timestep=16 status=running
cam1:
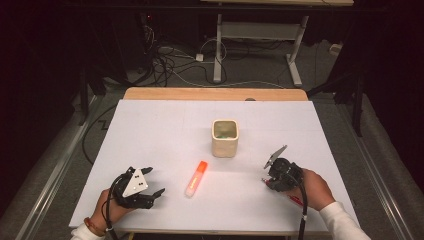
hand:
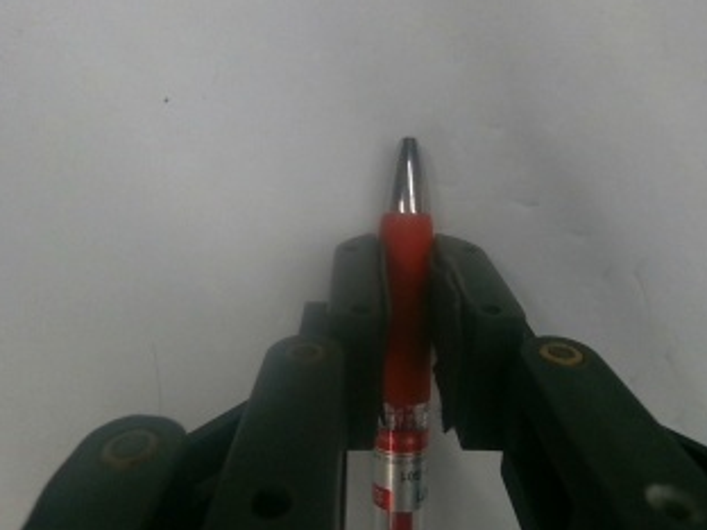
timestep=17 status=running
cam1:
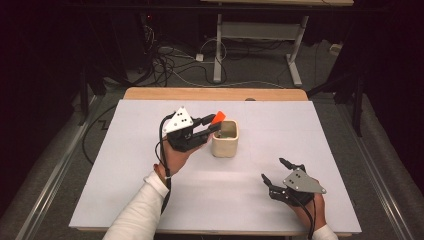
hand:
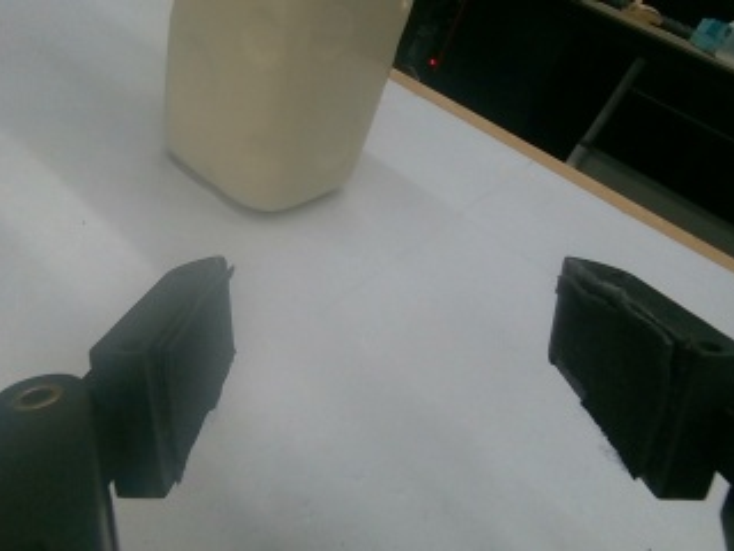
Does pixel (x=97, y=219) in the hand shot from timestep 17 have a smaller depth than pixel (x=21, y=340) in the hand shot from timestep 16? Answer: No.
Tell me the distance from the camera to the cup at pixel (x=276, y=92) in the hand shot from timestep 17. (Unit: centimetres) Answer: Approximately 19.1 centimeters.
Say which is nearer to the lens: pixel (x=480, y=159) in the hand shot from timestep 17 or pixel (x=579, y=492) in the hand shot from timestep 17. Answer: Pixel (x=579, y=492) in the hand shot from timestep 17.
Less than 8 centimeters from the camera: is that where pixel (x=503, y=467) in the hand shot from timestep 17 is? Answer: No.
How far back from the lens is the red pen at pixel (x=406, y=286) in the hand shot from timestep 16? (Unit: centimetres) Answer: Approximately 9.2 centimeters.
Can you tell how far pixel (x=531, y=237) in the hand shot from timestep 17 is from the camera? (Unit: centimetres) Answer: Approximately 31.0 centimeters.
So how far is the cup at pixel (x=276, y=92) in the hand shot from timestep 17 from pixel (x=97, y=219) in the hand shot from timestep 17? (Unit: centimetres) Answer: Approximately 8.9 centimeters.
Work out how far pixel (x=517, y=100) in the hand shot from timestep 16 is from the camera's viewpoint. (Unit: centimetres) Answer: Approximately 10.9 centimeters.
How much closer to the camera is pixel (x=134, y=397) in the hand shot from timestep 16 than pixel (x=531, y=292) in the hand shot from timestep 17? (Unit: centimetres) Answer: 15.2 centimeters.
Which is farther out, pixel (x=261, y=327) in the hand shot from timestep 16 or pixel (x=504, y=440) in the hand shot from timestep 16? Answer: Pixel (x=261, y=327) in the hand shot from timestep 16.
